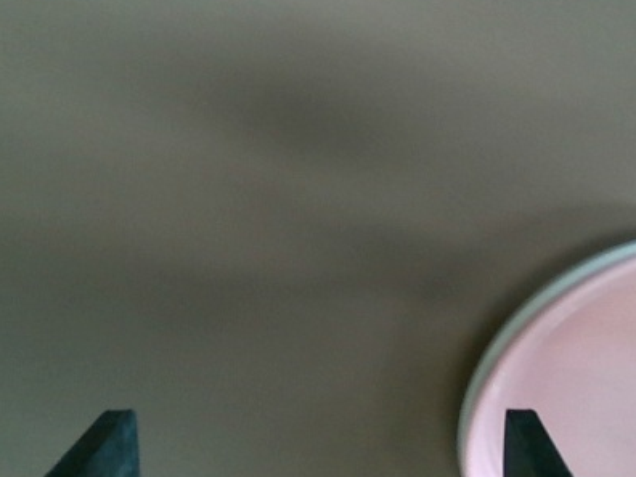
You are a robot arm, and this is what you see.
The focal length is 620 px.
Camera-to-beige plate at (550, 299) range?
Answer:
Along the camera's viewing axis, the beige plate at (550, 299) is 0.274 m out.
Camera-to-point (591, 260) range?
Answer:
Along the camera's viewing axis, point (591, 260) is 0.276 m out.
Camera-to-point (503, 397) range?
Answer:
Along the camera's viewing axis, point (503, 397) is 0.298 m out.
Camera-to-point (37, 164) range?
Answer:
Along the camera's viewing axis, point (37, 164) is 0.260 m out.
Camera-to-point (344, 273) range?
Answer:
Along the camera's viewing axis, point (344, 273) is 0.285 m out.
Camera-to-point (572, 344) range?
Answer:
Along the camera's viewing axis, point (572, 344) is 0.296 m out.
